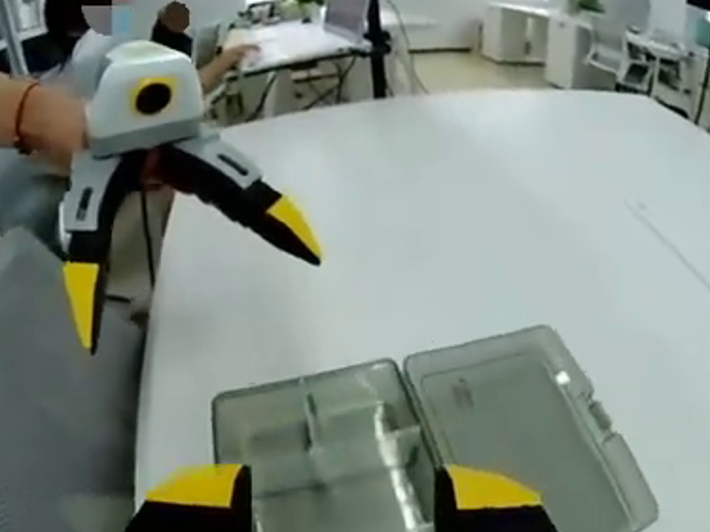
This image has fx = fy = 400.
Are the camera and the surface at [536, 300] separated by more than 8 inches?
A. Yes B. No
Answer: A
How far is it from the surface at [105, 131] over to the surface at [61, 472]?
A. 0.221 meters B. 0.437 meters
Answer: A
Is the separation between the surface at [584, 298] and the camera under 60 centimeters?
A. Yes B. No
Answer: A
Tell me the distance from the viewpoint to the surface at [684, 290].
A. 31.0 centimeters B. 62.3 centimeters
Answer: A
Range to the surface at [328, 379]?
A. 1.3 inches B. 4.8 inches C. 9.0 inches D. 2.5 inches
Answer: C
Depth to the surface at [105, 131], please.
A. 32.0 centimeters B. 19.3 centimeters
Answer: B
